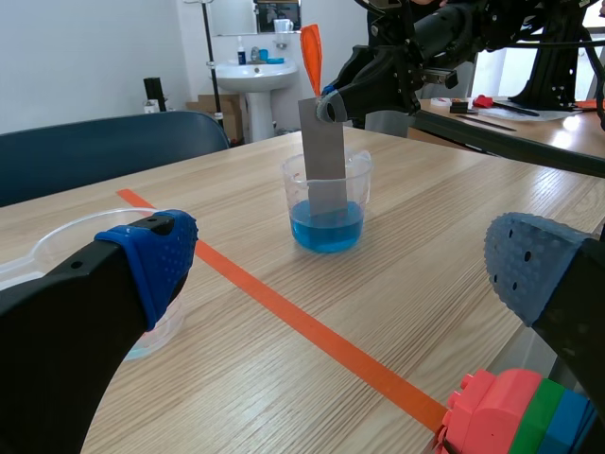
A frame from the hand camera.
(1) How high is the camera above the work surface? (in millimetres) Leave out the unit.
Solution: 204
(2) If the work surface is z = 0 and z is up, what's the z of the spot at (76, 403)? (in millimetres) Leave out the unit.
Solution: 145
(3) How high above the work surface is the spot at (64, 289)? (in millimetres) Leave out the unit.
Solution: 165
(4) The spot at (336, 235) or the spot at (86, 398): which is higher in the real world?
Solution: spot at (86, 398)
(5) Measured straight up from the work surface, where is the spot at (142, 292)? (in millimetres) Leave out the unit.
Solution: 151
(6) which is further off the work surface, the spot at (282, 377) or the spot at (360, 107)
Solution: spot at (360, 107)
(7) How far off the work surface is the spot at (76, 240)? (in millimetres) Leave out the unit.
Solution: 76
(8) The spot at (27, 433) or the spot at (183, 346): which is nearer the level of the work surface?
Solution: spot at (183, 346)
